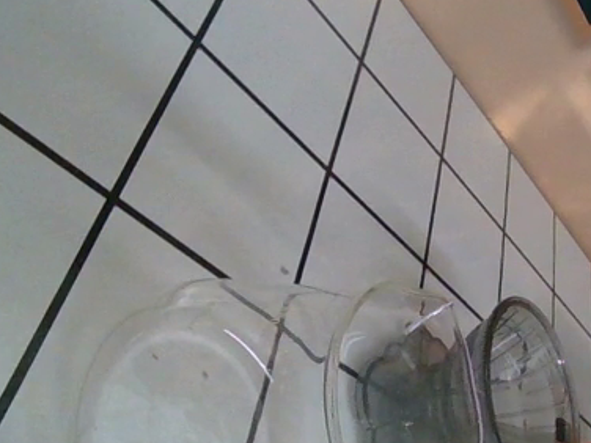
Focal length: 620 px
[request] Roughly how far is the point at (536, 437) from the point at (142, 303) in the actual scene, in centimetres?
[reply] Approx. 22.4 centimetres
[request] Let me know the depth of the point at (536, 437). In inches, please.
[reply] Approx. 12.7 inches
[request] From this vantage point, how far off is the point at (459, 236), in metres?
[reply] Approx. 0.453 metres
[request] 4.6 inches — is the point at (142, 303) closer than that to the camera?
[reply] No
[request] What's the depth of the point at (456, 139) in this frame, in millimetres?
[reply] Approx. 495 millimetres
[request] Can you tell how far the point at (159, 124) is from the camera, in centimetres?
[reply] Approx. 28.3 centimetres
